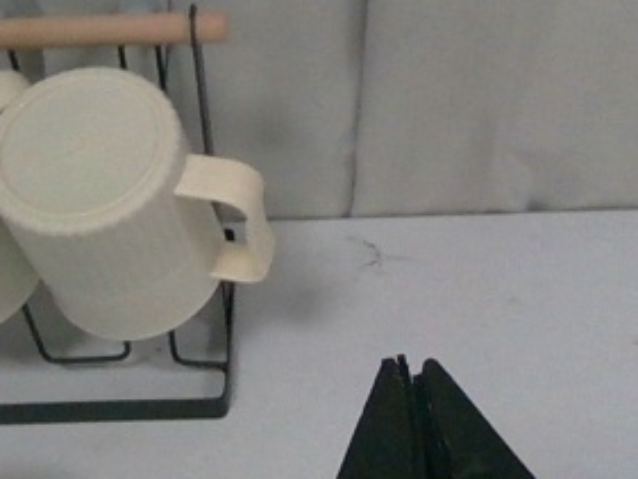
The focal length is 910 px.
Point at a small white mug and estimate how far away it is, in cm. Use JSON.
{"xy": [96, 180], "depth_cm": 32.8}
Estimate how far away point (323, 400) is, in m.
0.44
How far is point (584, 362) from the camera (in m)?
0.46
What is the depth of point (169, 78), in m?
0.43
